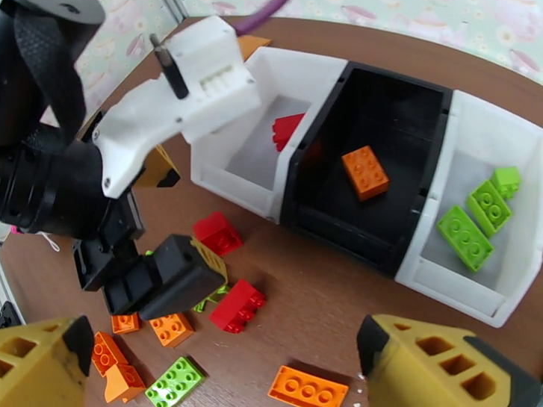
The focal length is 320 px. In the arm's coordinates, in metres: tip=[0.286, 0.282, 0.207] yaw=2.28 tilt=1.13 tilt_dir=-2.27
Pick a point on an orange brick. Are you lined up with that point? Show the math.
Orange brick: pixel (366, 171)
Spot straight below the gripper: (309, 360)
Gap right in the picture ≈ 0.081 m
Gap up in the picture ≈ 0.166 m
Picture right, in the arm's axes = (cos(yaw), sin(yaw)) = (cos(2.28), sin(2.28)) = (-0.651, 0.759)
Picture up, in the arm's axes = (-sin(yaw), cos(yaw)) = (-0.759, -0.651)
Move = gap right · picture right + gap up · picture up = 0.081 · (-0.651, 0.759) + 0.166 · (-0.759, -0.651) = (-0.179, -0.047) m
Target = tip + move = (0.286, 0.282) + (-0.179, -0.047) = (0.107, 0.235) m
Distance to move = √((-0.179)² + (-0.047)²) = 0.185 m
Lined up (within 0.02 m)? 0.185 ≥ 0.02, so no
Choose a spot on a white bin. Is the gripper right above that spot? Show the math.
White bin: pixel (468, 177)
Spot straight below the gripper: (309, 360)
Gap right in the picture ≈ 0.200 m
Gap up in the picture ≈ 0.142 m
Picture right, in the arm's axes = (cos(yaw), sin(yaw)) = (cos(2.28), sin(2.28)) = (-0.651, 0.759)
Picture up, in the arm's axes = (-sin(yaw), cos(yaw)) = (-0.759, -0.651)
Move = gap right · picture right + gap up · picture up = 0.200 · (-0.651, 0.759) + 0.142 · (-0.759, -0.651) = (-0.238, 0.059) m
Target = tip + move = (0.286, 0.282) + (-0.238, 0.059) = (0.048, 0.341) m
Distance to move = √((-0.238)² + 0.059²) = 0.245 m
Lined up (within 0.02 m)? 0.245 ≥ 0.02, so no
